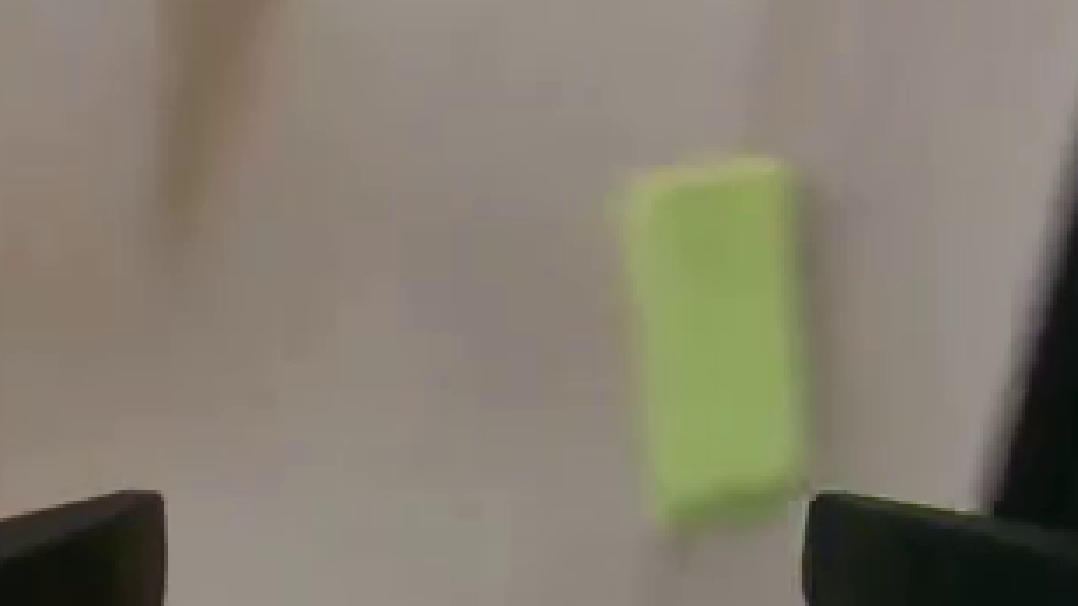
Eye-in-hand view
**i wonder if the yellow eraser at pixel (x=712, y=229) is wider than 10 mm**
yes

**Tell me the actual length of the yellow eraser at pixel (x=712, y=229). Answer in mm.**
53 mm

